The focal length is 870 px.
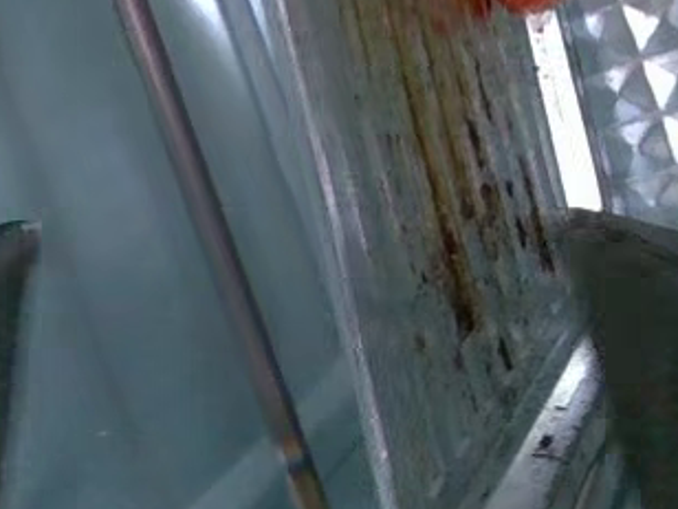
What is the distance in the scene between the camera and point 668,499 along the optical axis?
0.088 metres

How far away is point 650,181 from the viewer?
28.3 centimetres

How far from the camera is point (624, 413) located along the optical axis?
96 mm

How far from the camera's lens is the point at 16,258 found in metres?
0.087

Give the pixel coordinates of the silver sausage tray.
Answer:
(395, 84)

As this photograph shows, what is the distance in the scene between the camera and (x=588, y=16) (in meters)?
0.272

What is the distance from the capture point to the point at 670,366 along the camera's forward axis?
0.281 feet

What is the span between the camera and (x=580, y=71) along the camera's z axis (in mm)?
274
